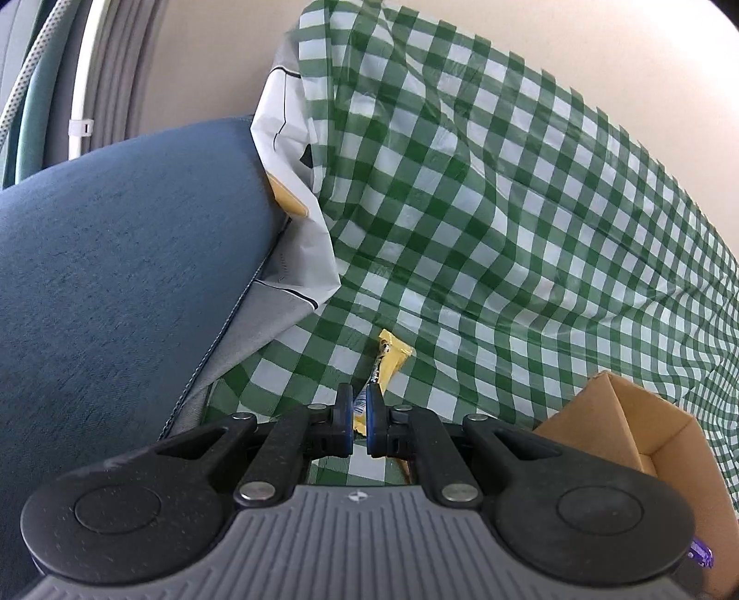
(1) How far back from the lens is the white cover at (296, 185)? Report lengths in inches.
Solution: 12 inches.
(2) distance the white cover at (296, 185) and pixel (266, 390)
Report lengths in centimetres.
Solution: 19 centimetres.
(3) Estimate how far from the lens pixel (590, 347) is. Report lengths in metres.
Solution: 0.49 metres.
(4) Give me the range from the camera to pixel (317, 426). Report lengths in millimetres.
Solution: 97 millimetres.
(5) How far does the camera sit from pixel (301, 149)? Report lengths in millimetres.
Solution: 342 millimetres.
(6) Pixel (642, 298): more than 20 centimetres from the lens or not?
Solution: Yep.
